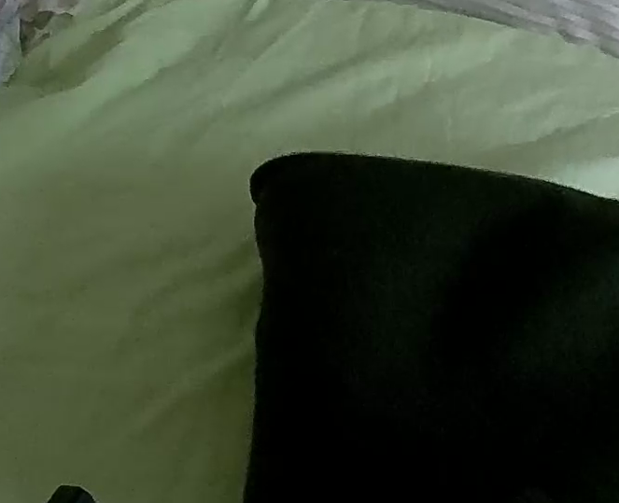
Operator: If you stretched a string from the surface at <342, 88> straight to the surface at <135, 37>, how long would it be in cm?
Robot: ~14.7 centimetres
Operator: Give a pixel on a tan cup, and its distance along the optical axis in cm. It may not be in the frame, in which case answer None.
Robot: None
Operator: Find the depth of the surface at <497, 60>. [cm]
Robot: ~36.4 centimetres
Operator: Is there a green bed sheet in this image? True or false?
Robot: true
